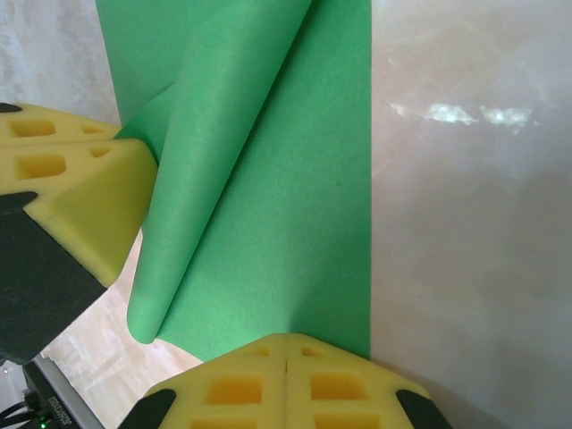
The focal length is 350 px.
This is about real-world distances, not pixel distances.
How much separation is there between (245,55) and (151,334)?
0.11 metres

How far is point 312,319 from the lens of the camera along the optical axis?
0.275 ft

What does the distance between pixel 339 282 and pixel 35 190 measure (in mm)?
70

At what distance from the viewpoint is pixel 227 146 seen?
74 millimetres

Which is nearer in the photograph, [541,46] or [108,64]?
[541,46]

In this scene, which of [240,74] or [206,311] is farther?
[206,311]

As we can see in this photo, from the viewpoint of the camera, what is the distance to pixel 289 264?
3.30 inches

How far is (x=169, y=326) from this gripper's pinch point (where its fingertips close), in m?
0.06

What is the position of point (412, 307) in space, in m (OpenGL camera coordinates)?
(0.024, -0.017, -0.067)

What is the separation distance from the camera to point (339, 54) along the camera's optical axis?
6.3cm

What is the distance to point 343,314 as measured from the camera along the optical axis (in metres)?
0.08

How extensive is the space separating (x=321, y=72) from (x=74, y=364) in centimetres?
29.4

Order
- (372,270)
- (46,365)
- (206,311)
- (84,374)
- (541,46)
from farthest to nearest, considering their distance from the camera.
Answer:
(46,365) > (84,374) > (206,311) > (372,270) > (541,46)

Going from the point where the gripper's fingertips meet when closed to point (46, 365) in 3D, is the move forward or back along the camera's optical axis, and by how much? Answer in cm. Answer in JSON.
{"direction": "forward", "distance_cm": 23.3}

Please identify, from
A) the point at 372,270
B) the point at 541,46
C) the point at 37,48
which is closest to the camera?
the point at 541,46

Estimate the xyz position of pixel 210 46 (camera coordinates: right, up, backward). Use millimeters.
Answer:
(-13, 30, -61)

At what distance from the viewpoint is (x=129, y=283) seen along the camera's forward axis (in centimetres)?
15.5

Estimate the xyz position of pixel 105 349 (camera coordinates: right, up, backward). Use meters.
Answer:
(-0.104, -0.076, -0.200)

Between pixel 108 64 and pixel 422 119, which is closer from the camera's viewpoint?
pixel 422 119

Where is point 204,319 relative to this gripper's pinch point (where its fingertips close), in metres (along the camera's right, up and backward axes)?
(-0.027, 0.003, -0.020)

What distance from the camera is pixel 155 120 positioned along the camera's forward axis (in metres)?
0.10

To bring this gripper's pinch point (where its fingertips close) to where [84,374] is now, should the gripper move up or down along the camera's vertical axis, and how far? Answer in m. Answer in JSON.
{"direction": "down", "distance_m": 0.077}

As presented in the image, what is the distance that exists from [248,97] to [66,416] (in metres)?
0.36

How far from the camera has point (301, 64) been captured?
0.07m

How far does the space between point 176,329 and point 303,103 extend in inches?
3.77

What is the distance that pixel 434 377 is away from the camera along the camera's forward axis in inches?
2.66

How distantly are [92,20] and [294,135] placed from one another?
99 millimetres
